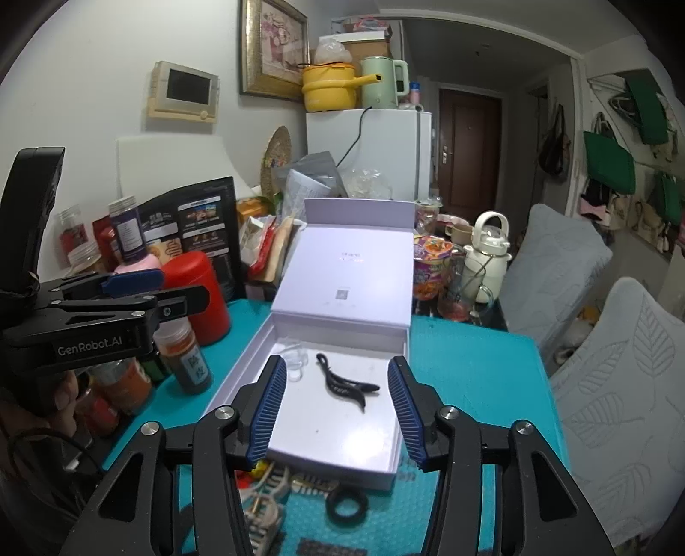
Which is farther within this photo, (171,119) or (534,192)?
(534,192)

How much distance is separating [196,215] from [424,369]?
1.574 ft

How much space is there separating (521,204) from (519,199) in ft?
0.30

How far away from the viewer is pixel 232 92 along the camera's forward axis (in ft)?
1.96

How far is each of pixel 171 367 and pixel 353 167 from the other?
0.95 m

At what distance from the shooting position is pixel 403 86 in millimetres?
803

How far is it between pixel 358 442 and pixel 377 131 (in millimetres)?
1000

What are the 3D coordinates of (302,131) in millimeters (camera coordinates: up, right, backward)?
(742, -158, -1049)

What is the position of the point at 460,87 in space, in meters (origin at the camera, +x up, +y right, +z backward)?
(2.705, 1.637, -2.415)

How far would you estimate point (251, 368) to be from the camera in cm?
36.0

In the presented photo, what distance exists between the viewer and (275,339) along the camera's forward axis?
1.420 ft

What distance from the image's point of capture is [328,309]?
40.8cm

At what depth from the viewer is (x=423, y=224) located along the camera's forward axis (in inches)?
30.80

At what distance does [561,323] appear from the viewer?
0.47 meters

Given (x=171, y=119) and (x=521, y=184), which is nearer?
(x=171, y=119)

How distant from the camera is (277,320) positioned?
0.43 metres

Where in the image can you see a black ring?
(346, 507)

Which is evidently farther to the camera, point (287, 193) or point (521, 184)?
point (521, 184)
